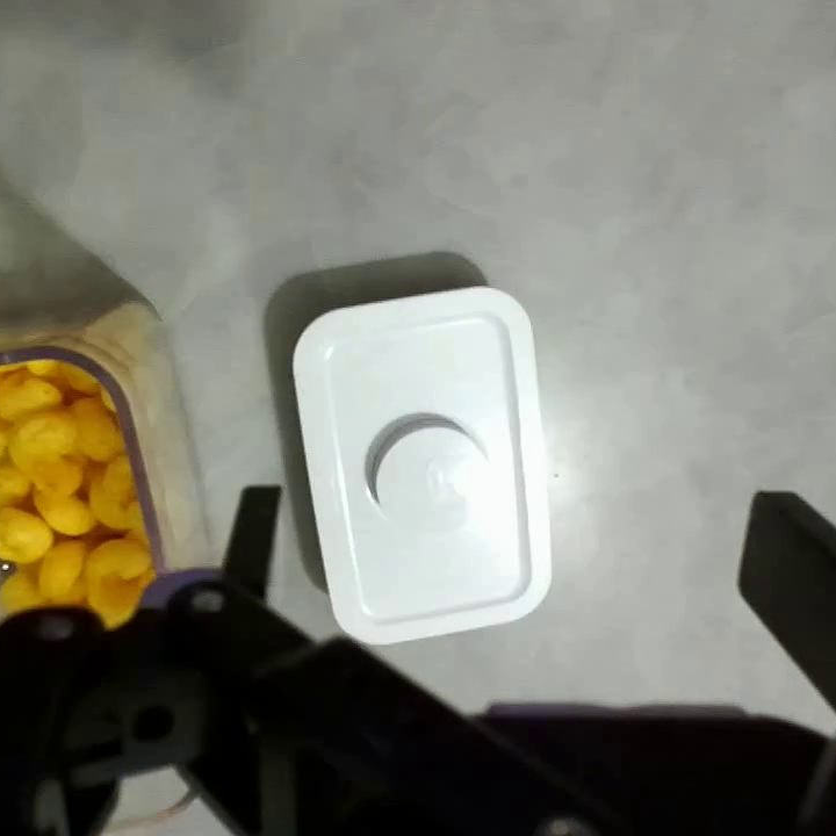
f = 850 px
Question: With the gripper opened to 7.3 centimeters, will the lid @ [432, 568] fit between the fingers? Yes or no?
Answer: no

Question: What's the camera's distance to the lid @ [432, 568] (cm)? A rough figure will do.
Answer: 43

